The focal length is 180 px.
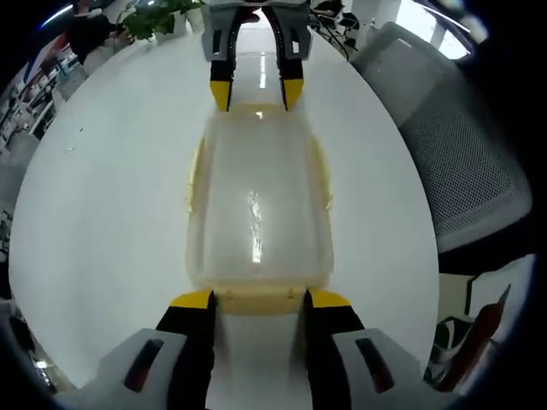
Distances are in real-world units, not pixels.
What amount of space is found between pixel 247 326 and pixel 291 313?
0.115 feet

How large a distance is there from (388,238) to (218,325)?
0.165 m

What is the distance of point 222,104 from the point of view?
169 millimetres

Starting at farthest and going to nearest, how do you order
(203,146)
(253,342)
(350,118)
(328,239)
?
(350,118) → (203,146) → (328,239) → (253,342)

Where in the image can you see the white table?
[102, 188]

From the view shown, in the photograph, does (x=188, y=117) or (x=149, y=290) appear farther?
(x=188, y=117)

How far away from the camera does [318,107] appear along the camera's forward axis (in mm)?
202

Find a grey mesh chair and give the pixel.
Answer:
[461, 162]

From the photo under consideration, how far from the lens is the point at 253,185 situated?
0.156 meters

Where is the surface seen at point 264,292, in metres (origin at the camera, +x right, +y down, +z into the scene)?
(-0.002, 0.062, 0.120)

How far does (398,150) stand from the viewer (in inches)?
7.23

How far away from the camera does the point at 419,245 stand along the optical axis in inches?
5.44

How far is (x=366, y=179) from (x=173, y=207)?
0.187 m

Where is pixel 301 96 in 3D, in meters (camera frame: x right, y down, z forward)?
(0.046, -0.148, 0.209)

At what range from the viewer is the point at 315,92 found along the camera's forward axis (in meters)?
0.216

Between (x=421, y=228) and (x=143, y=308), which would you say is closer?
(x=143, y=308)

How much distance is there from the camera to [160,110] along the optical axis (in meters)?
0.199

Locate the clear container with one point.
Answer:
(256,209)

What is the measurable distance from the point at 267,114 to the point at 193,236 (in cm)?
15.2

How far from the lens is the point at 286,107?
0.593 ft
